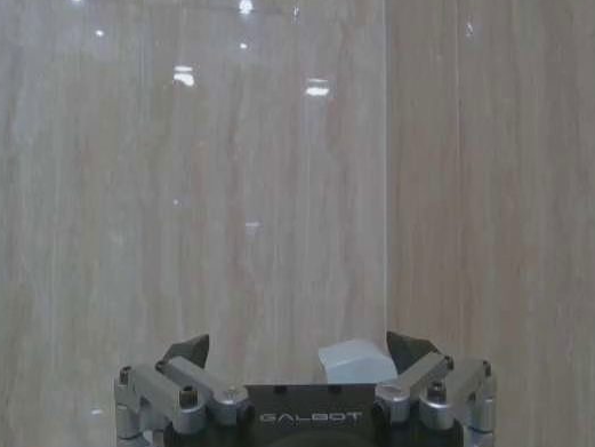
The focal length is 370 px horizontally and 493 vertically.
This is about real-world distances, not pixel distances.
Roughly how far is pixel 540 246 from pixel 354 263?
1.212 ft

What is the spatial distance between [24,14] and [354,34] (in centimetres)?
61.9

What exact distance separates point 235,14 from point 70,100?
32.9cm

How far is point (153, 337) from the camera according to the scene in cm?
64.7

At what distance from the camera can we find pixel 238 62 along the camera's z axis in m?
0.71

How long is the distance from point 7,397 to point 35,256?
0.18 meters

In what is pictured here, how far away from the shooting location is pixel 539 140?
1.185 ft

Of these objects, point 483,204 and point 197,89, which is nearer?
point 483,204

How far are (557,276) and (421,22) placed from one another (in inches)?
15.36

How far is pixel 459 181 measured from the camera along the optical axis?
0.49 meters

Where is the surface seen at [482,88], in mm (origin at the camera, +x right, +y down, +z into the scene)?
(222, -121, 451)

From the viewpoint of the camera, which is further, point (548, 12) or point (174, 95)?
point (174, 95)

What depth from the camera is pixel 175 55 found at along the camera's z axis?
69.3cm

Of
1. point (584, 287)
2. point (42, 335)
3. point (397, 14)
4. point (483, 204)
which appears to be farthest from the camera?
point (397, 14)

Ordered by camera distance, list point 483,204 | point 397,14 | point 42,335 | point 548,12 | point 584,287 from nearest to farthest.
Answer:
point 584,287, point 548,12, point 483,204, point 42,335, point 397,14

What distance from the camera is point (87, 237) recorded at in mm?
646

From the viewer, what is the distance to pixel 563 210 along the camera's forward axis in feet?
1.09

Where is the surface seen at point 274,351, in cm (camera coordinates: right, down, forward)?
(-4.2, 17.5, 66.9)

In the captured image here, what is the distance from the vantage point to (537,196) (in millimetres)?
363

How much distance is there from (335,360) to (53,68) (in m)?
0.63

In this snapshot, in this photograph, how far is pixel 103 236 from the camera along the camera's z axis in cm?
65.0

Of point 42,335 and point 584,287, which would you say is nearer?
point 584,287

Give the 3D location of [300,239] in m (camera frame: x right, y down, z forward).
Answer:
(0.006, 0.023, 0.696)
